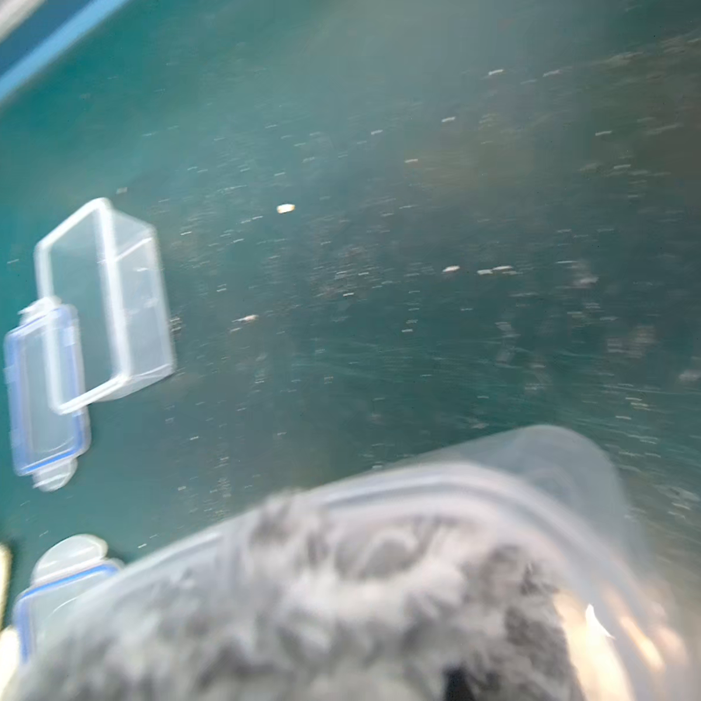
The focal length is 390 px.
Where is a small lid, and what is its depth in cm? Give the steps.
Position in the image: (48, 434)
Opposite edges: (37, 302), (55, 488)
Span in pixels = sqrt((55 - 37)^2 + (488 - 302)^2) = 187 px
Physical span ≈ 17.2 cm
Distance = focal length * physical span / span in pixels = 390 * 17.2 / 187 = 35.9 cm
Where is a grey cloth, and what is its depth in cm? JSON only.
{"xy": [387, 624], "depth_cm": 6.5}
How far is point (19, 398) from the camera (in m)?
0.394
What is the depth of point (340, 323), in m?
0.245
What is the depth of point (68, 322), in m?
0.373
